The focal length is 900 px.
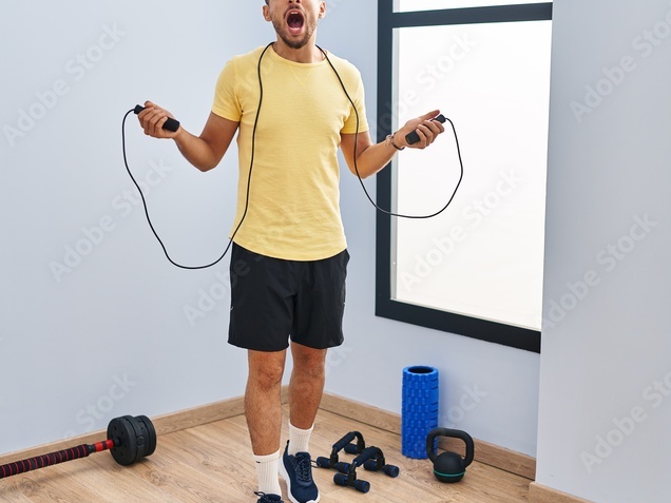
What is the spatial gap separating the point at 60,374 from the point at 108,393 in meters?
0.20

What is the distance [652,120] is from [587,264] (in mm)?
425

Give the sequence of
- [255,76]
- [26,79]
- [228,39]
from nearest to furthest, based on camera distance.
[255,76] → [26,79] → [228,39]

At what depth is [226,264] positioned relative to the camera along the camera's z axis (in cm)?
334

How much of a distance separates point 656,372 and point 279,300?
1.00 meters

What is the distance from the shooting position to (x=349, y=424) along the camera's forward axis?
3.34 m

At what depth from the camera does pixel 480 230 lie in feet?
9.90

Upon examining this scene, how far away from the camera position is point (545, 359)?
2596 millimetres

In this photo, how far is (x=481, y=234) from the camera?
9.90ft

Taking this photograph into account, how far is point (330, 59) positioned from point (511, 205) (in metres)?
0.84

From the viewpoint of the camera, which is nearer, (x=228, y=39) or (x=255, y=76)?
(x=255, y=76)

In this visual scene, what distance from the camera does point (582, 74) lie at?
2.44 m

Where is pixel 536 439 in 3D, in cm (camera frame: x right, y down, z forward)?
(63, 59, 280)

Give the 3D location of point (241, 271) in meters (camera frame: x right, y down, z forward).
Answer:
(-0.24, 0.05, 2.33)

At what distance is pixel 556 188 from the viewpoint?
253 cm

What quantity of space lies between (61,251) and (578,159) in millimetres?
1617

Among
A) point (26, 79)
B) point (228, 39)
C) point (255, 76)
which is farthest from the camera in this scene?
point (228, 39)

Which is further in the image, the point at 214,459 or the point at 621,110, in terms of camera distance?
the point at 214,459

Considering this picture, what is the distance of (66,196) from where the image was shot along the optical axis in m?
2.88

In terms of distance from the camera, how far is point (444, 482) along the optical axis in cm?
278

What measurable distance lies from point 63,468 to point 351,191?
1.39 m

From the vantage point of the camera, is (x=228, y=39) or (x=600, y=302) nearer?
(x=600, y=302)

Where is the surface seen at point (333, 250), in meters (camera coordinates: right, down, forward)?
(0.00, 0.00, 2.40)
